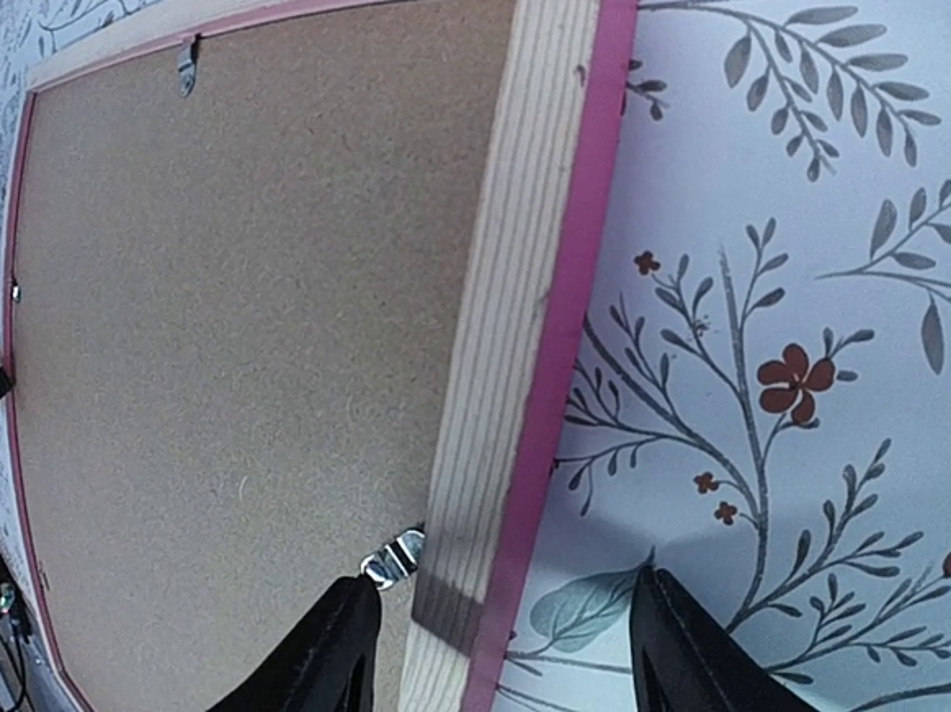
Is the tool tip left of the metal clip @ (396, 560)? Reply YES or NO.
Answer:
NO
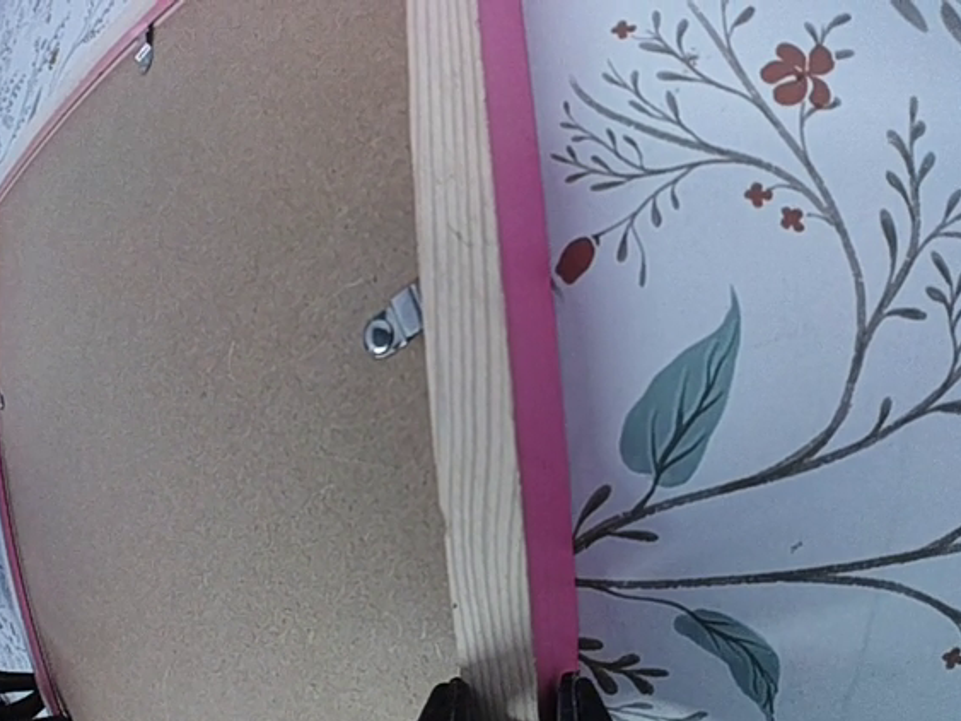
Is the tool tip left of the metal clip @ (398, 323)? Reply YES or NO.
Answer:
NO
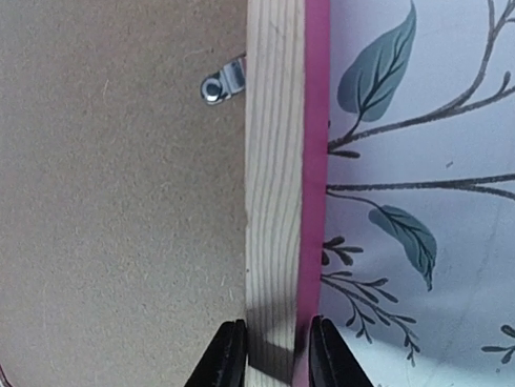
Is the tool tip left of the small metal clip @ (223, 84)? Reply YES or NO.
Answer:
NO
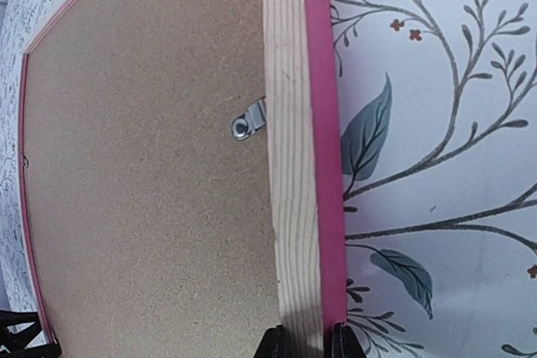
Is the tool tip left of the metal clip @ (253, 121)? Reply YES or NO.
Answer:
NO
